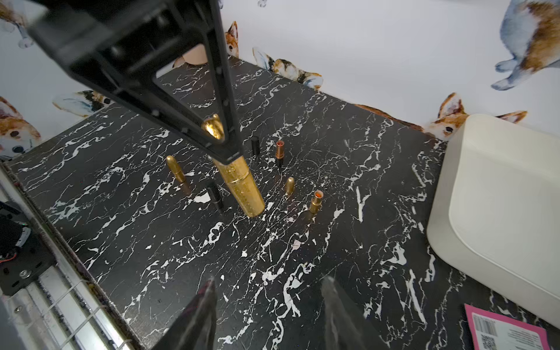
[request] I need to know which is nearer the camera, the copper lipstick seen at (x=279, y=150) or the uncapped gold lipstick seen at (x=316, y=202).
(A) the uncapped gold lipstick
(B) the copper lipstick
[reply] A
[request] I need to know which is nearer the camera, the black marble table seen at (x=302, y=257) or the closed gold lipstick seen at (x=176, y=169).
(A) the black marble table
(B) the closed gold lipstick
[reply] A
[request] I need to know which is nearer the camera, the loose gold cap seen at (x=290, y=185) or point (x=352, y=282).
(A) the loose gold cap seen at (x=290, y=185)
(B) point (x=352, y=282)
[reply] B
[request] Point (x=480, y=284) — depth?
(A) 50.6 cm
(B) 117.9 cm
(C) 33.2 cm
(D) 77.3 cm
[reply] C
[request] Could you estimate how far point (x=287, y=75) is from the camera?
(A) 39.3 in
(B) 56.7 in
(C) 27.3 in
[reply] C
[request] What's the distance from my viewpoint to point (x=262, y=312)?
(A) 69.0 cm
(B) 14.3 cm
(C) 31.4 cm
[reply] C
